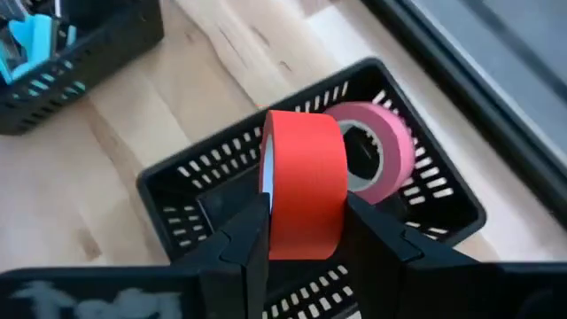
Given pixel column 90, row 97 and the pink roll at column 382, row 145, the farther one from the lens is pixel column 90, row 97.
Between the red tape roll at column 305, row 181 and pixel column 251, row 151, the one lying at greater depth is pixel column 251, row 151.
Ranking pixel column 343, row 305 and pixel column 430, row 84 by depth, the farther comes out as pixel column 430, row 84.
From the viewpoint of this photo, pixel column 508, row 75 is 23.6 cm away.
